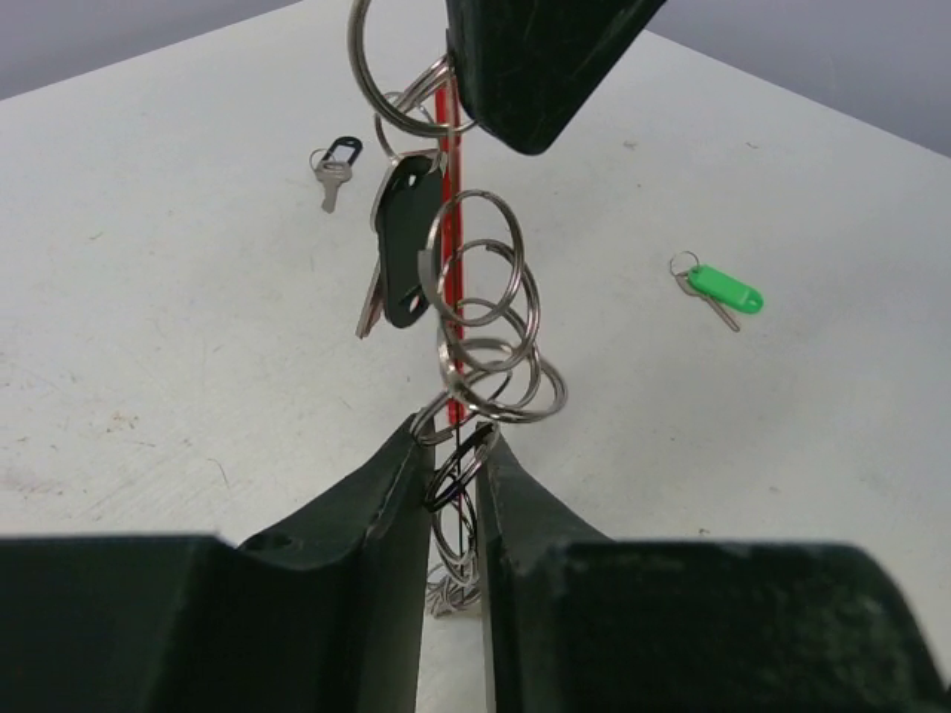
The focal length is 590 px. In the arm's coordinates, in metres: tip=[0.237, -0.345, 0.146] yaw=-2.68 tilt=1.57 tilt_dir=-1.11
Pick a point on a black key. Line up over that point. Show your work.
Black key: pixel (529, 58)
Where the gripper would land: (452, 430)
Error right in the image ≈ 0.008 m
Error up in the image ≈ 0.000 m
Image right, in the arm's axes = (cos(yaw), sin(yaw)) = (cos(-2.68), sin(-2.68)) = (-0.895, -0.445)
Image up, in the arm's axes = (-sin(yaw), cos(yaw)) = (0.445, -0.895)
Move = error right × image right + error up × image up = 0.008 × (-0.895, -0.445) + 0.000 × (0.445, -0.895) = (-0.007, -0.004) m
New position = tip + move = (0.237, -0.345) + (-0.007, -0.004) = (0.230, -0.349) m
Distance to move = √((-0.007)² + (-0.004)²) = 0.008 m
Already lined up (within 0.02 m)? 0.008 < 0.02, so yes
